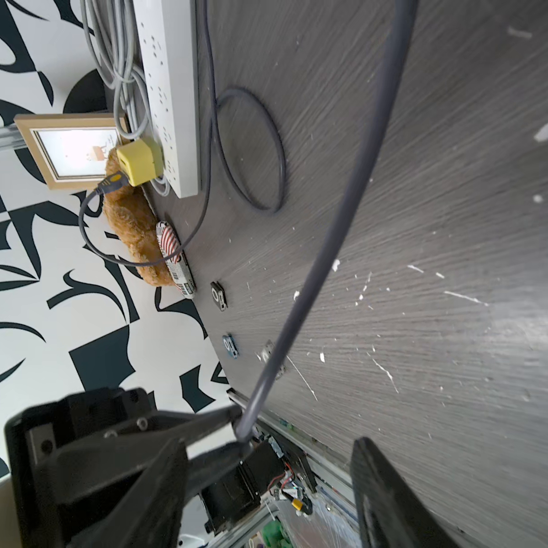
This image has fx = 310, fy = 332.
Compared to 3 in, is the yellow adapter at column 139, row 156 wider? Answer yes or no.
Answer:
No.
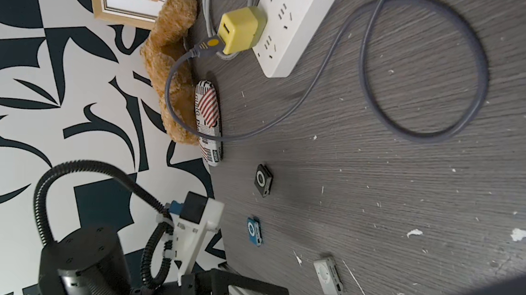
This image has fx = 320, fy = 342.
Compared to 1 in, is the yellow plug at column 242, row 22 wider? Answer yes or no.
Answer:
Yes.
